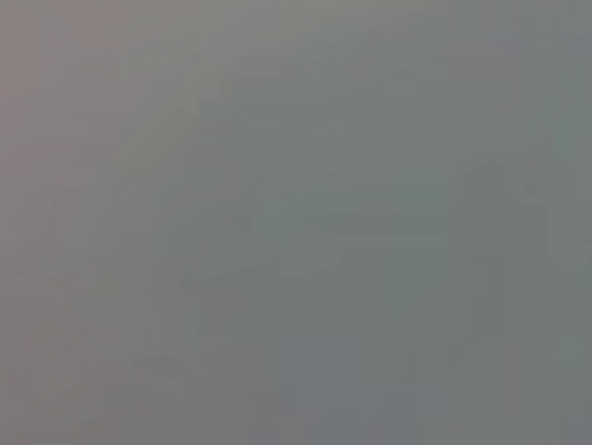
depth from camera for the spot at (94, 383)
Roughly 43.4 centimetres.
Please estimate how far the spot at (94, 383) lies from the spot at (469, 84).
It comes to 26.8 centimetres.
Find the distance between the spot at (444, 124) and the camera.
About 43.0 centimetres from the camera.
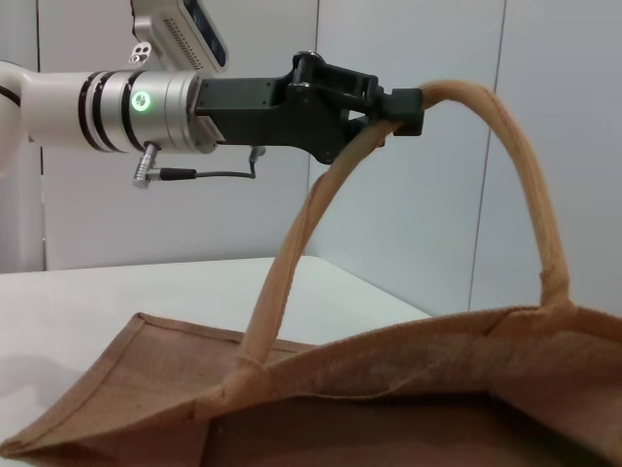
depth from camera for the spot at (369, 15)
Roughly 71.5 centimetres.
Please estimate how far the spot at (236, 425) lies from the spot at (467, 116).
It comes to 37.1 centimetres.
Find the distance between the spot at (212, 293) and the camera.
About 66.5 centimetres from the camera.
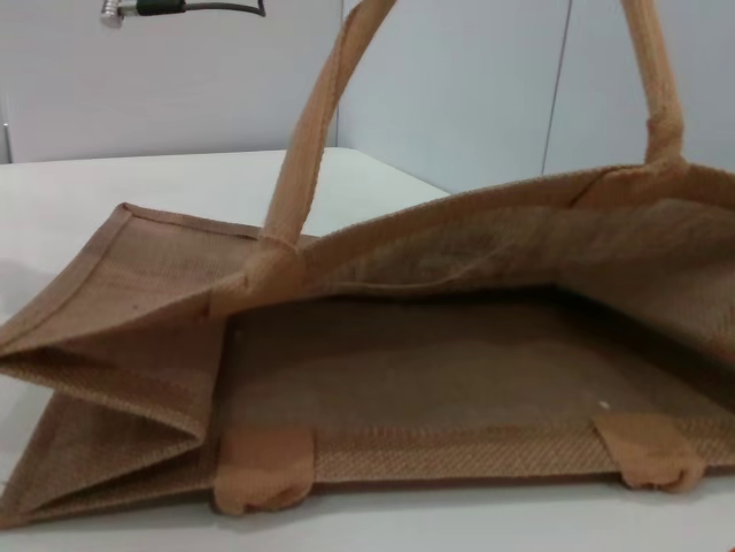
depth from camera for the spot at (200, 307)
Roughly 25.3 centimetres.
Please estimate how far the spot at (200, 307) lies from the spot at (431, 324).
It comes to 15.4 centimetres.
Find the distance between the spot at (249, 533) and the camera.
About 23.8 centimetres from the camera.
